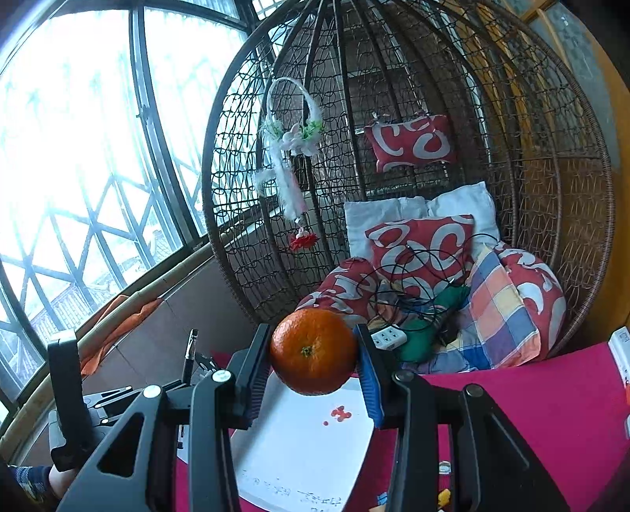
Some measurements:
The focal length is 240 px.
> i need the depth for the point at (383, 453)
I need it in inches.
The depth is 12.3 in.
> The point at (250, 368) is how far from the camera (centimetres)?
I'd estimate 8.0 cm.
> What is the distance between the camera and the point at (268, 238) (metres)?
It's 0.718 m away.
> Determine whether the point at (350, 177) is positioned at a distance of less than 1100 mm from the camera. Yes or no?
Yes.
